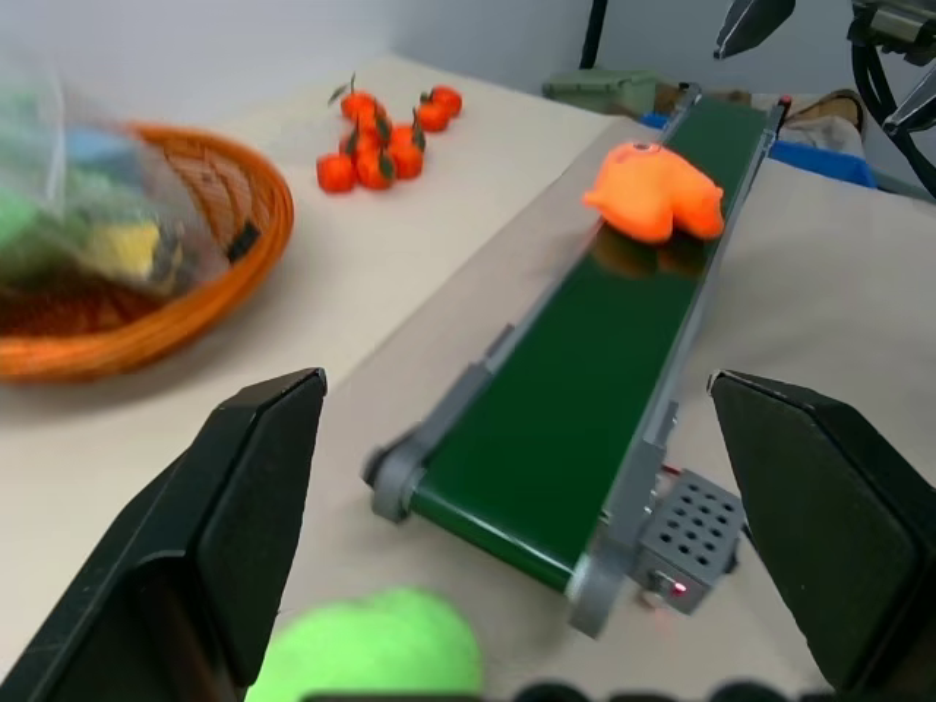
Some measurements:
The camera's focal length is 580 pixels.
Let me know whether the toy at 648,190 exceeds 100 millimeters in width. No
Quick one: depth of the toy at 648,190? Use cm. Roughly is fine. That's 39 centimeters.
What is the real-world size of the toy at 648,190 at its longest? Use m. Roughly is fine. Maybe 0.10 meters.
